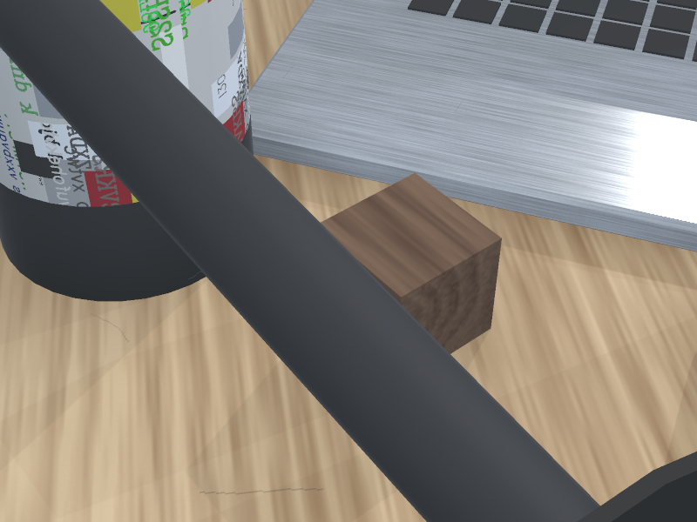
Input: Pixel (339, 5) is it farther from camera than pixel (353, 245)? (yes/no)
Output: Yes.
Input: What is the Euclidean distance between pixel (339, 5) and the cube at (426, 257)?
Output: The segment joining pixel (339, 5) and the cube at (426, 257) has a length of 181 mm.
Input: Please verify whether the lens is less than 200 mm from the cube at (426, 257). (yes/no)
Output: No.
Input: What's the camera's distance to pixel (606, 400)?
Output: The range from the camera to pixel (606, 400) is 338 mm.
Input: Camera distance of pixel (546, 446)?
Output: From the viewpoint of this photo, pixel (546, 446) is 326 mm away.
